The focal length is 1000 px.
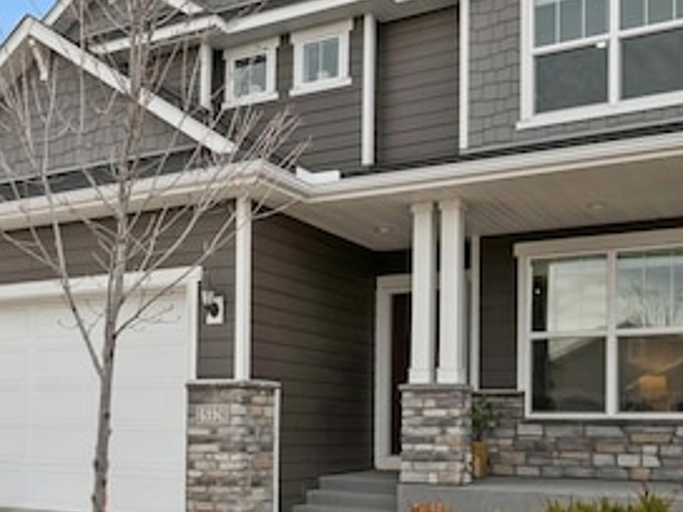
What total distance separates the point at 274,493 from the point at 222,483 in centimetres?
77

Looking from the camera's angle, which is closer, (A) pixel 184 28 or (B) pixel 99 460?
(B) pixel 99 460

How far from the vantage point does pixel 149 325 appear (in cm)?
1086

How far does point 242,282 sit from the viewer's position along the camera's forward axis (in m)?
10.4

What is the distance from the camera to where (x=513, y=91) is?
11754 mm

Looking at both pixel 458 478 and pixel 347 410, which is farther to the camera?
pixel 347 410

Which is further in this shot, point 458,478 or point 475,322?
point 475,322

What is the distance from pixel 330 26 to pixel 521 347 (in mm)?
4791

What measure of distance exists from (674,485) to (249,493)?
14.3ft

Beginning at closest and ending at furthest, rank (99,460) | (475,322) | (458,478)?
1. (99,460)
2. (458,478)
3. (475,322)

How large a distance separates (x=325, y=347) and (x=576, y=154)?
384 centimetres

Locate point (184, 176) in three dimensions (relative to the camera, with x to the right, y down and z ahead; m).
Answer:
(-1.52, -0.76, 9.59)

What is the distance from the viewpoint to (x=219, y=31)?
1339cm

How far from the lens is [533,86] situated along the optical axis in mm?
11658

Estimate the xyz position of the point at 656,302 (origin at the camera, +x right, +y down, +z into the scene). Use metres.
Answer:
(3.48, 0.53, 11.54)

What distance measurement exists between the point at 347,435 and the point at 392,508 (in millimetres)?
1795

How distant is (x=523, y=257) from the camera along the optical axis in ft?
40.1

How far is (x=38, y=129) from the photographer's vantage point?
11.5 meters

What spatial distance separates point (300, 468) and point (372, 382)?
2220 millimetres

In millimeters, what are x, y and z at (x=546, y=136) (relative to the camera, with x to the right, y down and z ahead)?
(2242, -1315, 11430)

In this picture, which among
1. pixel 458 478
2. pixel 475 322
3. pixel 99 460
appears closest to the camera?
pixel 99 460

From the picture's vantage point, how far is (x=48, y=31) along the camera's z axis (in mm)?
11904

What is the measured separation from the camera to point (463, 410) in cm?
1055
